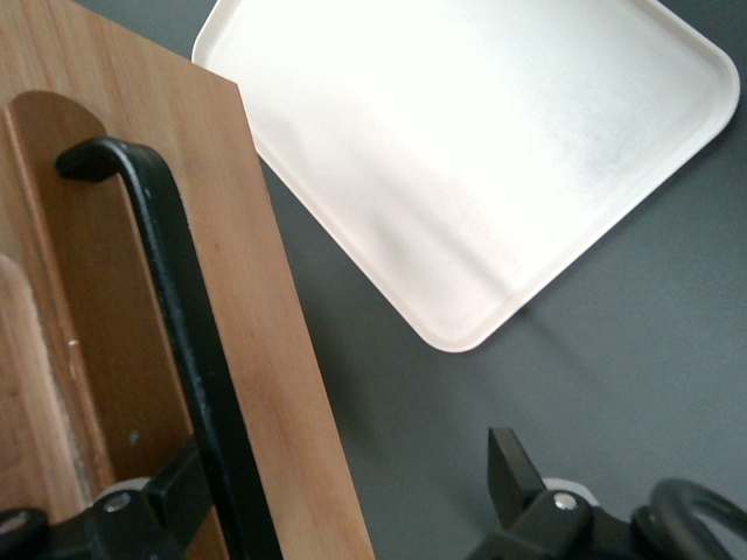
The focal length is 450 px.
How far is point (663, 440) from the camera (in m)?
0.31
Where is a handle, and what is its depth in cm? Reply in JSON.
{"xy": [95, 160], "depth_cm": 12.3}
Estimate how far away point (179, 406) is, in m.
0.15
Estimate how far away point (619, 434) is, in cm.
31.9
